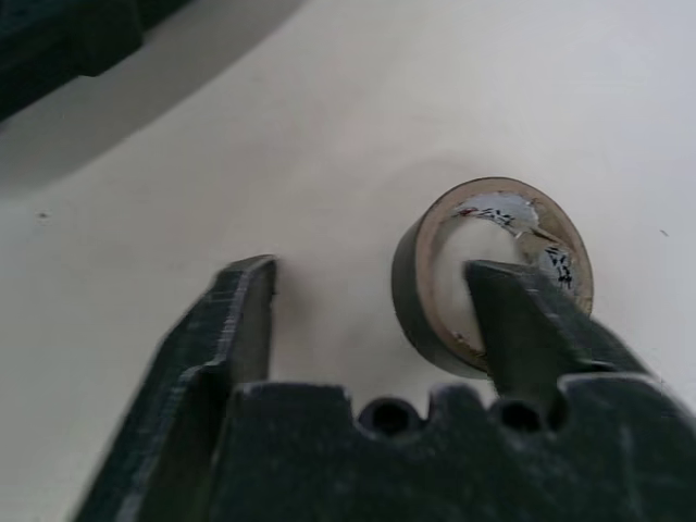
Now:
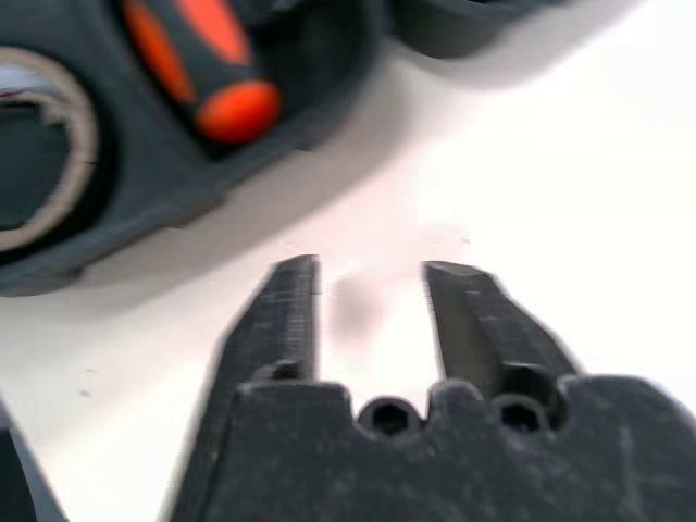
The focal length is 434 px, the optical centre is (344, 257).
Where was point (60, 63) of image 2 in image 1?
out of view
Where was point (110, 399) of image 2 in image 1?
out of view
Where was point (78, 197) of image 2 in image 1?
out of view
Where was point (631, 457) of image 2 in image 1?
on the gripper
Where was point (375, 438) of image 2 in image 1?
on the gripper
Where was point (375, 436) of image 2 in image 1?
on the gripper
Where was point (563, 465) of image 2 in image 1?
on the gripper
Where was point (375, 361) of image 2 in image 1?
out of view
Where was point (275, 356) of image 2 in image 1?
on the gripper
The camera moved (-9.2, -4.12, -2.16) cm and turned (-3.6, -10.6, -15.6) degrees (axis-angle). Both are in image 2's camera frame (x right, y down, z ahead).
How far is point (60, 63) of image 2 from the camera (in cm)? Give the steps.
Same point in image 1: out of view, so can't triangulate
Depth by eye ≈ 13.2 cm
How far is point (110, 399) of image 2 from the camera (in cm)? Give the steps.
Same point in image 1: out of view, so can't triangulate
Depth by eye ≈ 12.9 cm
